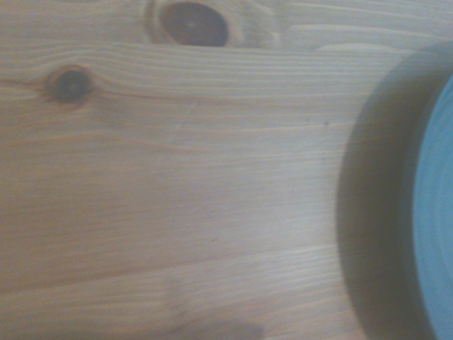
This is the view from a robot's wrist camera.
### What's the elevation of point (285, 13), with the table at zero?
Its height is 0 mm.

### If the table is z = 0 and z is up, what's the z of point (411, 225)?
Its height is 27 mm.

